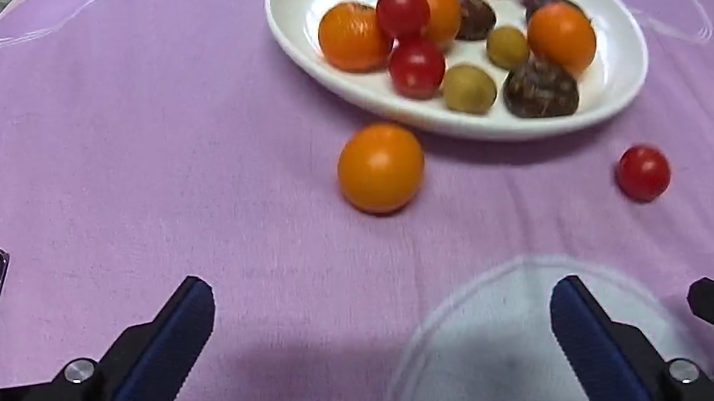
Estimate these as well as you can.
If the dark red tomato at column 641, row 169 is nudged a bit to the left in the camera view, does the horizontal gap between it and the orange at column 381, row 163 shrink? Yes
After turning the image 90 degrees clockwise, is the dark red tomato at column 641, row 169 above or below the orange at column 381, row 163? Below
